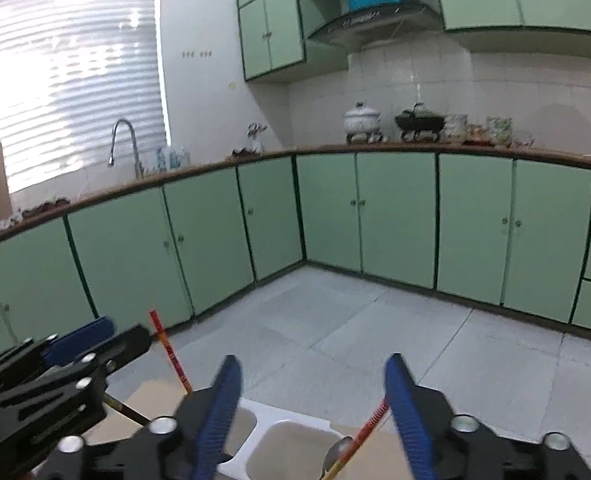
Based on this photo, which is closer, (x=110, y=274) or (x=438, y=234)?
(x=110, y=274)

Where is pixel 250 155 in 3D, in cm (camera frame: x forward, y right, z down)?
(188.7, -26.4, -49.5)

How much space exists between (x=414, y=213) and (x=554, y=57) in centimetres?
125.6

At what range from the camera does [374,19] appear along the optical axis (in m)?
1.43

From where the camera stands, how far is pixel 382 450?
31.9 cm

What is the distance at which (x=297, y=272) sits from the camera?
2173 mm

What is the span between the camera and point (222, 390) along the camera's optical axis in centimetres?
9.5

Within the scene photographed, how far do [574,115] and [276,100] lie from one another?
215.6cm

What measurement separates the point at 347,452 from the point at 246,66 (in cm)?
256.0

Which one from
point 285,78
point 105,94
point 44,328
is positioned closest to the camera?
point 44,328

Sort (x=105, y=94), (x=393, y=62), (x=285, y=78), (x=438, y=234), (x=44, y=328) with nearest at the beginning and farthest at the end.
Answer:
1. (x=44, y=328)
2. (x=438, y=234)
3. (x=105, y=94)
4. (x=393, y=62)
5. (x=285, y=78)

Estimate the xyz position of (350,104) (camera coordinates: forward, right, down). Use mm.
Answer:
(2250, 383, -999)

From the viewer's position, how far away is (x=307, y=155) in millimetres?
1965

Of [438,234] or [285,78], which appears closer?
[438,234]

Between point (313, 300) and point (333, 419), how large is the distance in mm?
852

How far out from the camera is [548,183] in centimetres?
102.9

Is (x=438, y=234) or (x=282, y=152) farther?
(x=282, y=152)

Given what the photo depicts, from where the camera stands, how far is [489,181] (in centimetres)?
122.8

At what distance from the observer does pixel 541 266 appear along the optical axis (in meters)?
1.13

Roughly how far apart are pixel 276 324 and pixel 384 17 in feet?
5.52

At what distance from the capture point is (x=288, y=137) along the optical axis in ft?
8.82

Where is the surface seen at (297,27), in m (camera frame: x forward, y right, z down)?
(1.804, -0.004, -1.377)

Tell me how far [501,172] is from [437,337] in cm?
76.7
